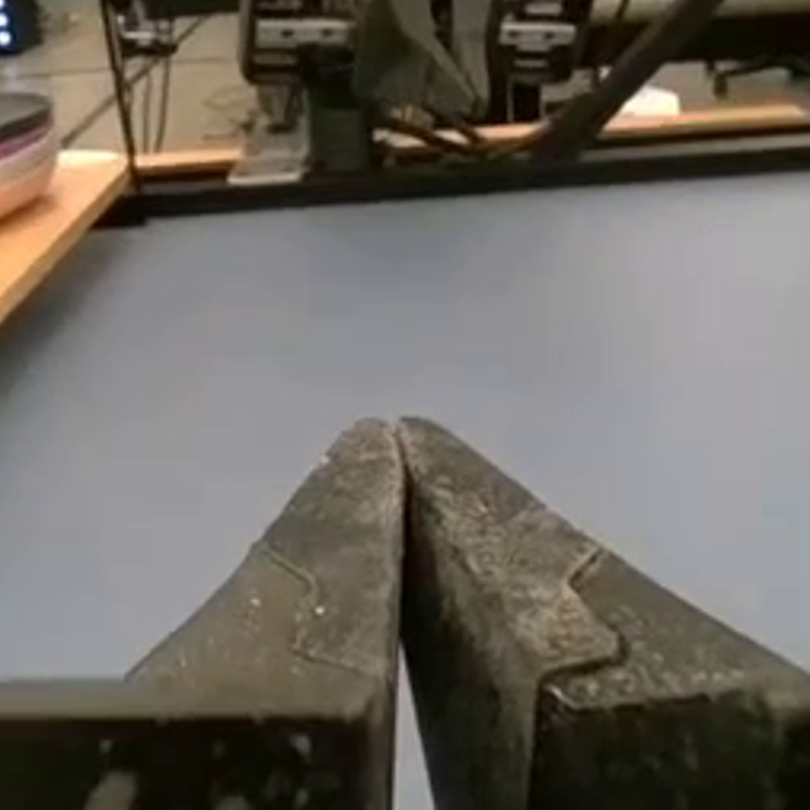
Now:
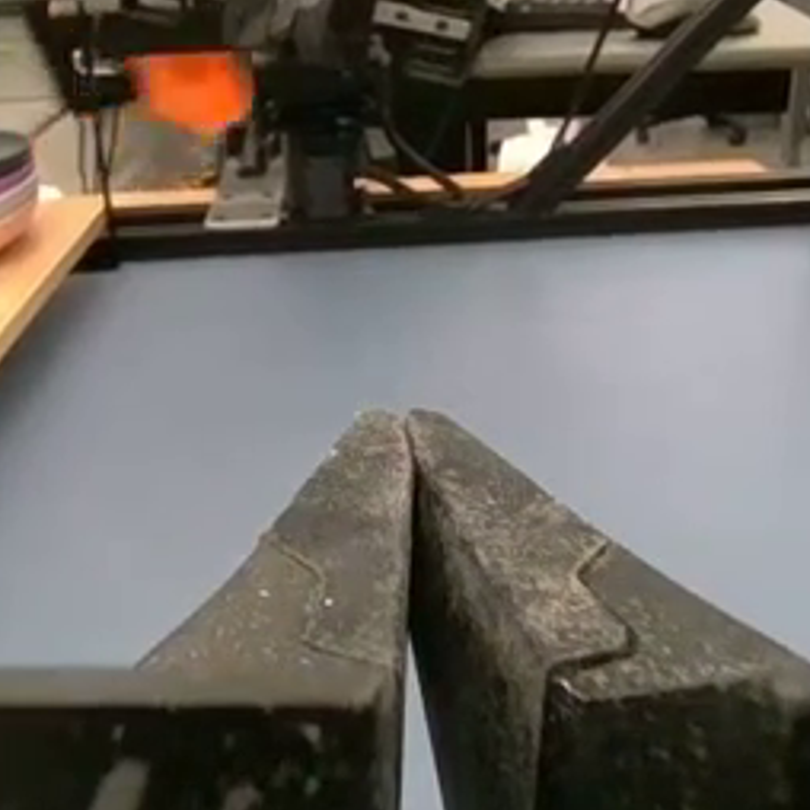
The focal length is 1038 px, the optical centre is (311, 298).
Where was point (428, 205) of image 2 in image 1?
[450, 157]
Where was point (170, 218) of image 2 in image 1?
[196, 175]
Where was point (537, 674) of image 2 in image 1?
on the gripper
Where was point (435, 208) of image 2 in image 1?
[456, 160]
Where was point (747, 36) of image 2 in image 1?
out of view
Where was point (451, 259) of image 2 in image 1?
[470, 210]
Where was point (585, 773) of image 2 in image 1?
on the gripper
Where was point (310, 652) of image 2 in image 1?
on the gripper
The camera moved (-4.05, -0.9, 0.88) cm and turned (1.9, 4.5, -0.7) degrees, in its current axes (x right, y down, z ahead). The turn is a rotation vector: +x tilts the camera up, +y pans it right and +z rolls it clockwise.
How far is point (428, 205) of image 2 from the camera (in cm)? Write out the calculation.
Match in image 1: (450, 157)
Lens distortion: small
Without the rotation = (450, 157) rotated by (-1.9, -4.5, 0.7) degrees = (369, 194)
Shift in x = 369 - 428 = -59 px
Pixels from centre = 369 - 311 = 58 px
Depth = (focal length · move right - pixels from centre · move ahead) / shift = (1038 · (-4.05) - 58 · 0.88) / (-59) = (-4203.9 - 51.04) / (-59) = -4254.94 / (-59) = 72.1 cm
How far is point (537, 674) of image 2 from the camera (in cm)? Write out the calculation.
Match in image 1: it moves with the camera, so can't triangulate
Estimated depth ≈ 6.2 cm
